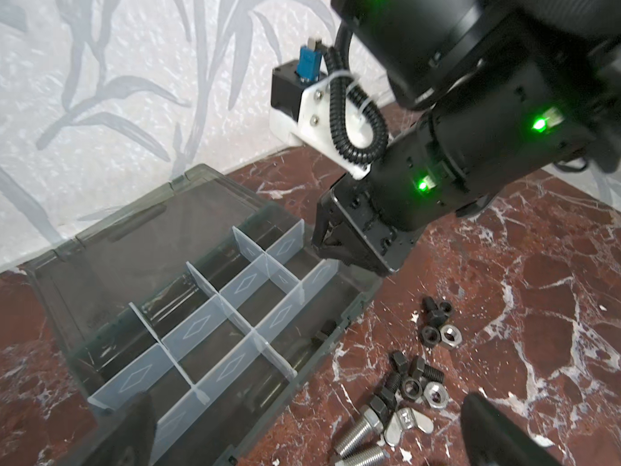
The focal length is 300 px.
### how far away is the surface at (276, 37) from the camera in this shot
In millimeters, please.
Looks like 526 millimeters.

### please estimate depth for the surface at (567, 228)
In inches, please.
Close to 19 inches.

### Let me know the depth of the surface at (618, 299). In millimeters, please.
Depth: 394 millimeters.

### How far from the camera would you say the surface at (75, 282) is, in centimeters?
Estimated at 42 centimeters.

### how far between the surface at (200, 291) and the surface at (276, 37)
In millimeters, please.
That's roughly 414 millimeters.

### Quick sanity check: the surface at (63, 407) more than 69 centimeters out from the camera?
no

